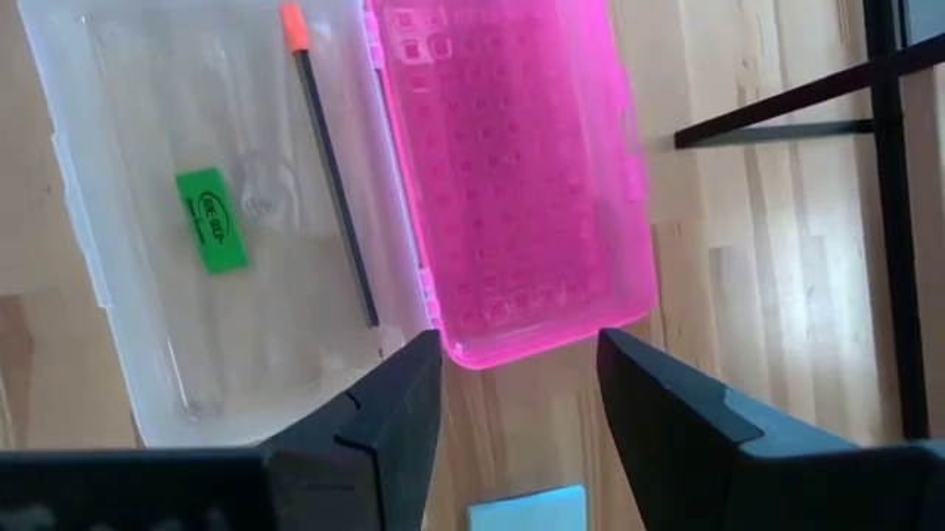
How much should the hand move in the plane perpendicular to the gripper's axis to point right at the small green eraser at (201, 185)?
Left: 0.145 metres / up: 0.013 metres.
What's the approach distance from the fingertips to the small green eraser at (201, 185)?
~0.132 metres.
